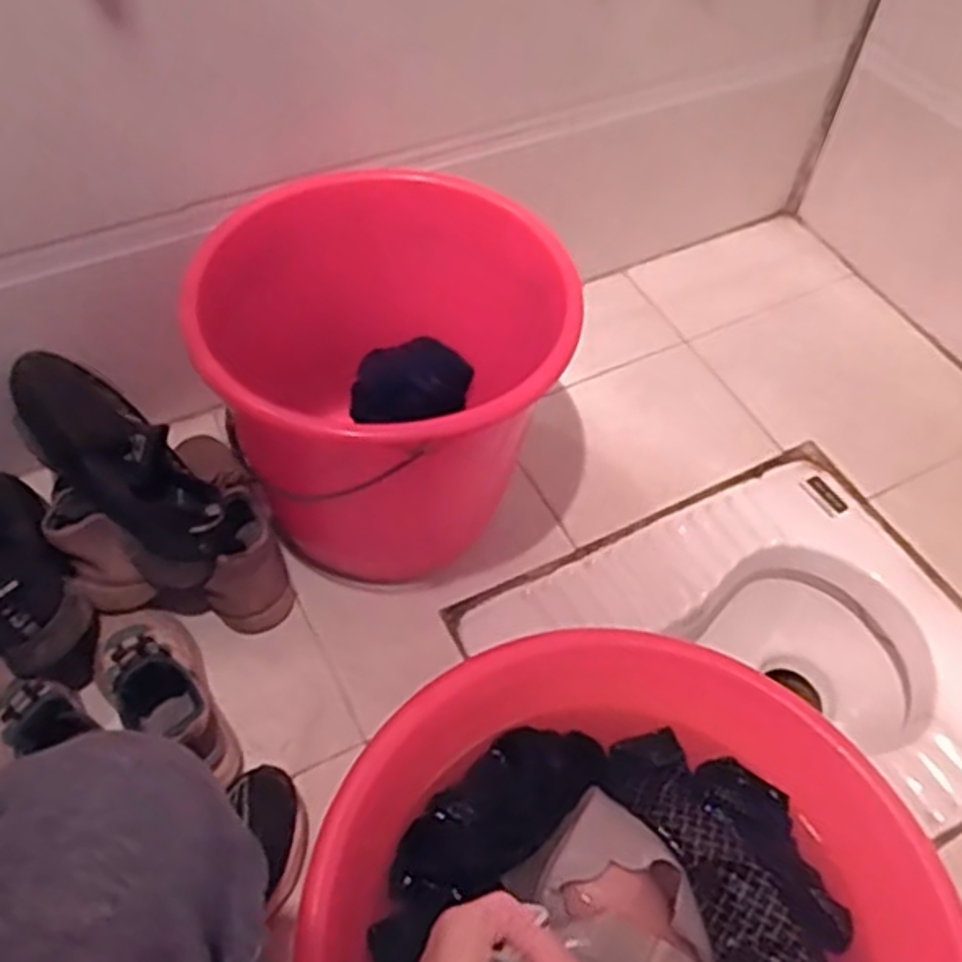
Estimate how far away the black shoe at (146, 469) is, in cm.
91.3
